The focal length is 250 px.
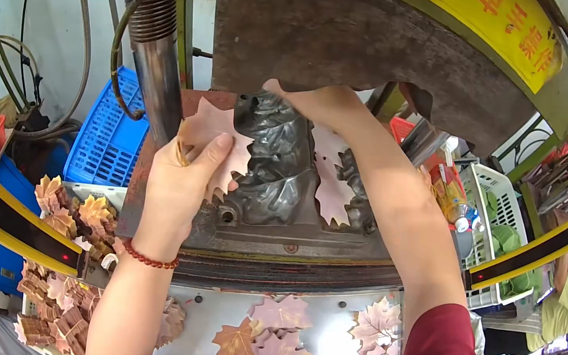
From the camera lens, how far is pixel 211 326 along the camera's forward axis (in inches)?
12.69

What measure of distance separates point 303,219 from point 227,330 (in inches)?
9.22

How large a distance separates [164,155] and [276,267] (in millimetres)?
229

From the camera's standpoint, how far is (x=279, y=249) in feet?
1.014

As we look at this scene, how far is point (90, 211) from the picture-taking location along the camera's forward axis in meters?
0.466

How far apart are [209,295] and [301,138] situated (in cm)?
28.2

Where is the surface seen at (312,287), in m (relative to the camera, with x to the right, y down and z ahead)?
(0.046, 0.170, 0.353)

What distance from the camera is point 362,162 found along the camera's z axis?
24.1 cm

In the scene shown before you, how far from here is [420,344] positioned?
0.538 ft

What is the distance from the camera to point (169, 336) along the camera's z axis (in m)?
0.258

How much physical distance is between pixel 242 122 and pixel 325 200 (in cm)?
16.0

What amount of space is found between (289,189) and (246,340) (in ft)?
0.836

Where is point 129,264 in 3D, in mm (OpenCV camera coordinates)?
(-134, 74, 171)

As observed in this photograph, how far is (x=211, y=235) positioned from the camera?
0.973ft

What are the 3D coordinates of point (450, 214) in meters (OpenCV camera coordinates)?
(0.392, 0.078, 0.471)

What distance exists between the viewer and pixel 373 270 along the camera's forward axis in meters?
0.365

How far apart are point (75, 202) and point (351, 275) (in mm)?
674

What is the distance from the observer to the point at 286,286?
0.345 m
